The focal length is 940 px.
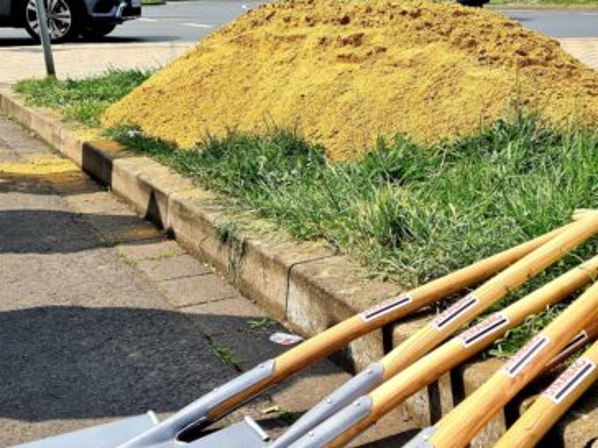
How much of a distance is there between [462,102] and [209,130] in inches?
62.2

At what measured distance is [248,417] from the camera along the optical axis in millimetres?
2553

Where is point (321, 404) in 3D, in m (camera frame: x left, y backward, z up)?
(-0.06, -2.34, -0.45)

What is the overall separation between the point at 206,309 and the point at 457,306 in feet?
4.50

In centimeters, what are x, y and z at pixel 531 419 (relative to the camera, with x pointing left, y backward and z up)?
(-50, -196, -42)

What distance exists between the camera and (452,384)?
2406 millimetres

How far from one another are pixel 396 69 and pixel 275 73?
95cm

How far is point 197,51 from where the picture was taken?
22.6ft

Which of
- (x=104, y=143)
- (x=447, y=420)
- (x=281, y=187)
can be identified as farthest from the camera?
(x=104, y=143)

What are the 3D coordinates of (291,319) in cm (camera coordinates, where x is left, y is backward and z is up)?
(2, -337, -34)

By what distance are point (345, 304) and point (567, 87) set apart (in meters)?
2.53

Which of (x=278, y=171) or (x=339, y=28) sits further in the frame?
(x=339, y=28)

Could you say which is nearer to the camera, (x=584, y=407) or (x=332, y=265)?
(x=584, y=407)

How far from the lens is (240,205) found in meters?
4.09

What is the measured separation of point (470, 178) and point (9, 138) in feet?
15.9

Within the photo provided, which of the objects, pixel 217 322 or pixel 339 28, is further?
pixel 339 28

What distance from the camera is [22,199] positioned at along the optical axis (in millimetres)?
5563

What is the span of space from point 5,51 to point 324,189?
11160mm

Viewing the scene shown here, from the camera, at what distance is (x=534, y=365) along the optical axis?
2.14 meters

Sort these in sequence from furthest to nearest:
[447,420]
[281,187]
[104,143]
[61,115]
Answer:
[61,115] > [104,143] > [281,187] > [447,420]

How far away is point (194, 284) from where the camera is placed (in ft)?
12.8

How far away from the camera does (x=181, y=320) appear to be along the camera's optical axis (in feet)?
11.6

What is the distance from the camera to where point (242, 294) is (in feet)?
12.4
